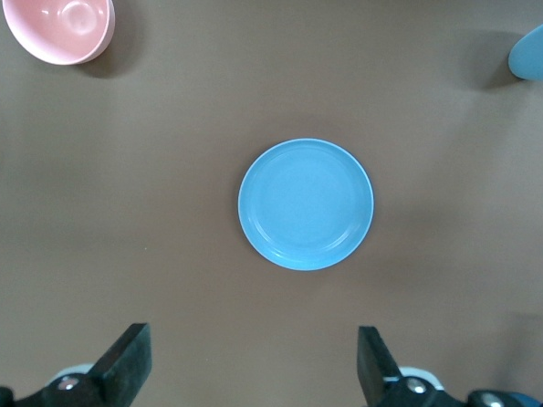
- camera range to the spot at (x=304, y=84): 0.51m.
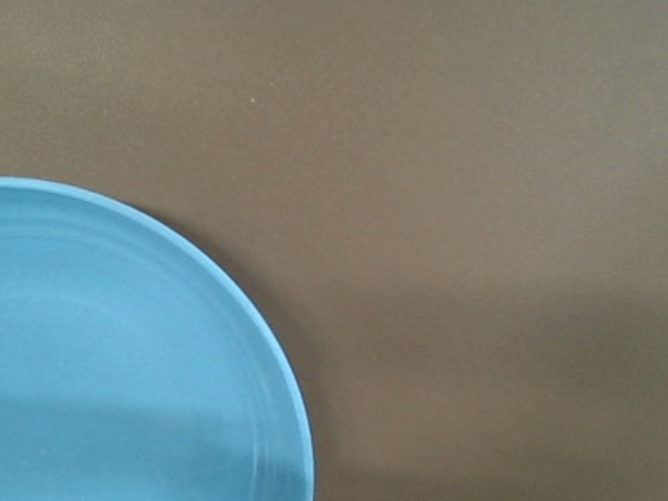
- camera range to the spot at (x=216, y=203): 0.22m.
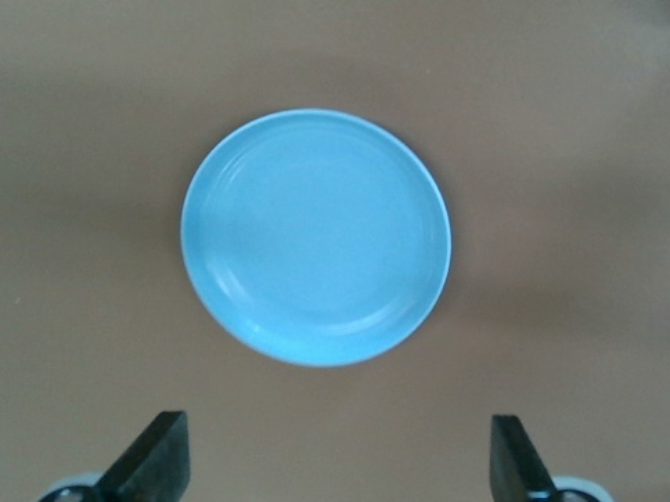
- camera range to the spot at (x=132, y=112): 0.40m.
